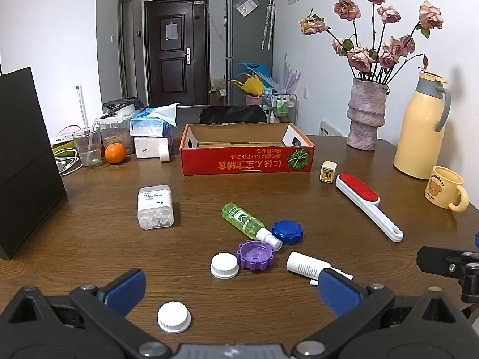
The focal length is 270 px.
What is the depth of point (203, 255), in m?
0.422
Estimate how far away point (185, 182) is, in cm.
63.1
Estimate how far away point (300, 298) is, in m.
0.346
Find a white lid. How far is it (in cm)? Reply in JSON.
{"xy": [224, 265], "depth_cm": 37.9}
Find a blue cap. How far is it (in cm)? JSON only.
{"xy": [287, 231], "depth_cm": 44.4}
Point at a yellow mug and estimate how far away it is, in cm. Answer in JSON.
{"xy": [446, 191], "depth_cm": 51.3}
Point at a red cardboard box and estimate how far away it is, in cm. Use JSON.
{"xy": [248, 151], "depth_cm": 63.6}
